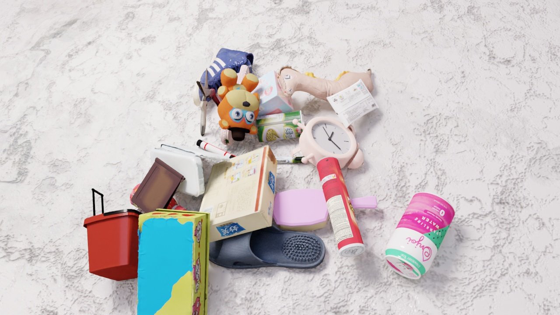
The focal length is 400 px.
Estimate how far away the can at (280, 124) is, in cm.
102.4
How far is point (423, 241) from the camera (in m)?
0.760
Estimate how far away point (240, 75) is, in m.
1.043
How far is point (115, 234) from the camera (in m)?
0.805
